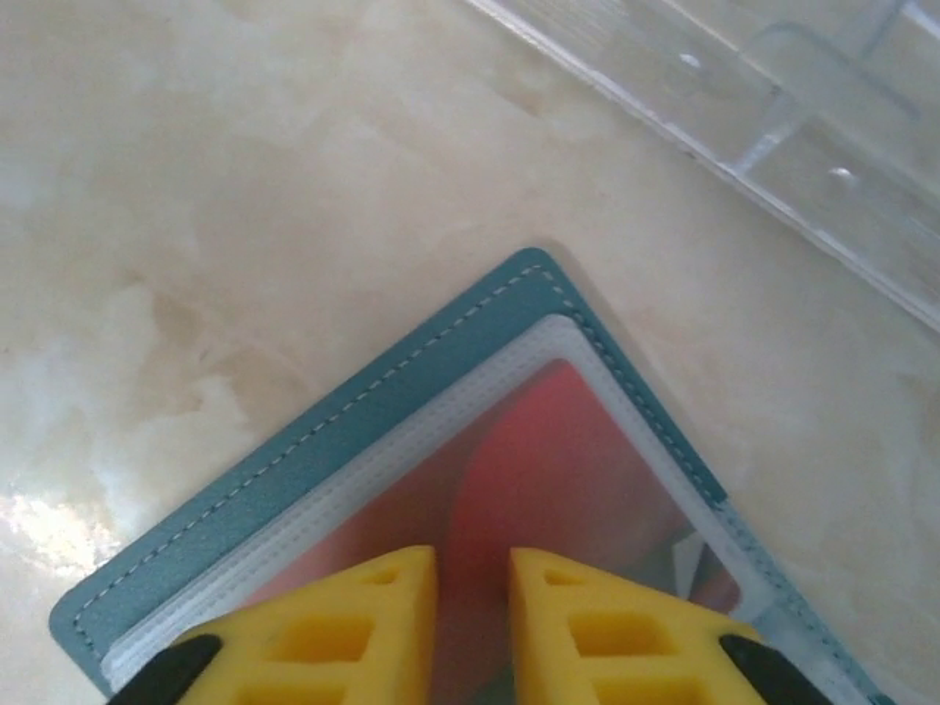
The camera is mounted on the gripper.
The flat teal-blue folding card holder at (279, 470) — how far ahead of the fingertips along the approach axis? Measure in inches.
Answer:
0.6in
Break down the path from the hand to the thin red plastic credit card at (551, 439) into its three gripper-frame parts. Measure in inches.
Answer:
0.5in to the right; 0.6in up; 0.7in forward
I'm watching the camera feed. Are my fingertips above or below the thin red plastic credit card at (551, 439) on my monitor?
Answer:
below
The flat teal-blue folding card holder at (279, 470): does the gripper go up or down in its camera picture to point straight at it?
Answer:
up
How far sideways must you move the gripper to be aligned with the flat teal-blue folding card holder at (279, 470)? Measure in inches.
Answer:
1.3in to the left
